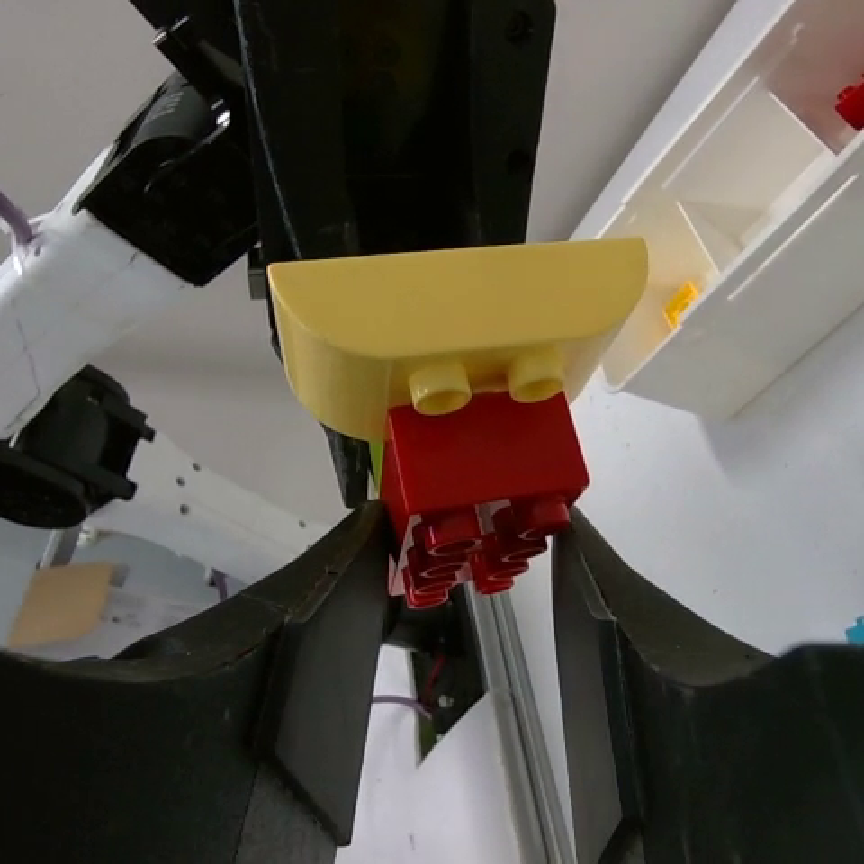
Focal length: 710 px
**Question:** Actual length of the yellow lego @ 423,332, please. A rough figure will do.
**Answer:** around 5 centimetres

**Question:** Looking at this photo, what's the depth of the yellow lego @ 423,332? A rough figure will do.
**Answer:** around 11 centimetres

